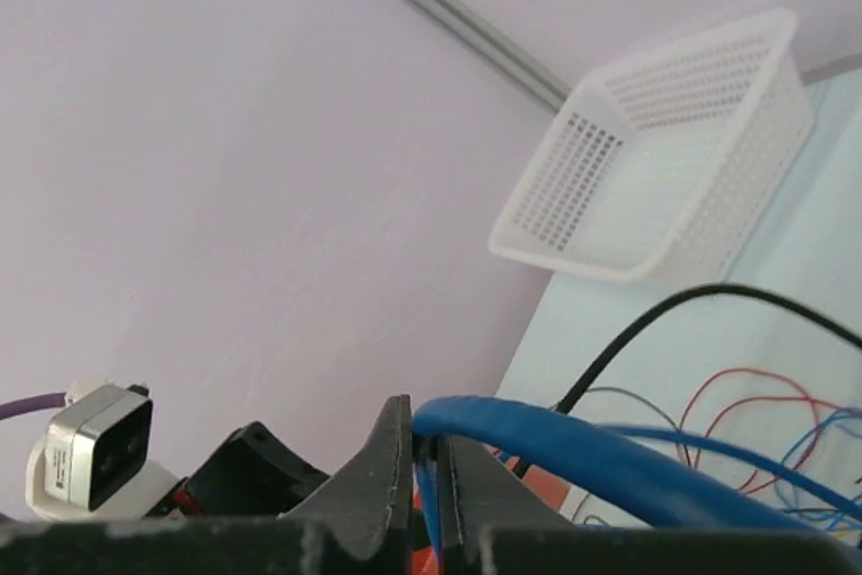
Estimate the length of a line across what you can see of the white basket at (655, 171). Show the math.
Actual size ~ 26.4 cm
Edges: (593, 277), (742, 20)
Apparent size = sqrt((742 - 593)**2 + (277 - 20)**2) = 297 px
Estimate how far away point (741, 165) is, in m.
0.509
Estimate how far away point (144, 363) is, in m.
0.710
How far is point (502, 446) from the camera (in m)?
0.091
